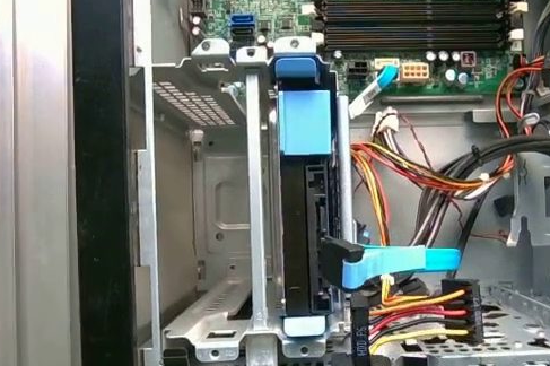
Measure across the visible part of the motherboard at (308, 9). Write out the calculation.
Physical size ~ 22.8 cm
Edges: (190, 9), (511, 9)
Size in pixels = 511 - 190 = 321 px
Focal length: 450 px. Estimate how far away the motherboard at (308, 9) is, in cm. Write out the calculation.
Depth = focal length * physical size / size in pixels = 450 * 22.8 / 321 = 32.0 cm
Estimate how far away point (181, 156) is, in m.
0.30
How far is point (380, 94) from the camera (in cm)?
33.0
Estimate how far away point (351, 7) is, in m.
0.32
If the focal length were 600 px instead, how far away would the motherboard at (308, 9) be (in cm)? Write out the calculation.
Depth = focal length * physical size / size in pixels = 600 * 22.8 / 321 = 42.6 cm
